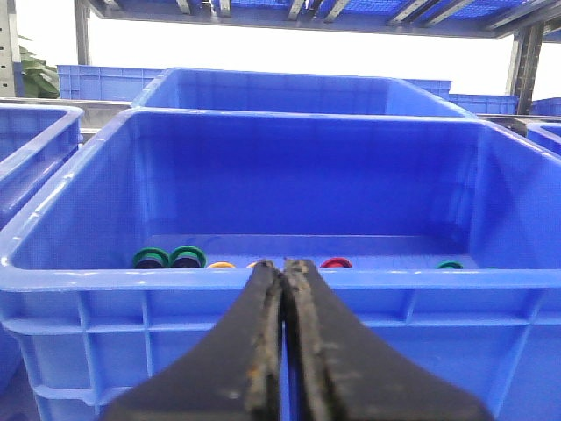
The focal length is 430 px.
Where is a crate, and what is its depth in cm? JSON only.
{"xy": [180, 88], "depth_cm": 75.7}
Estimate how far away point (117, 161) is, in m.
0.407
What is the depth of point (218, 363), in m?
0.066
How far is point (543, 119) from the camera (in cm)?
112.8
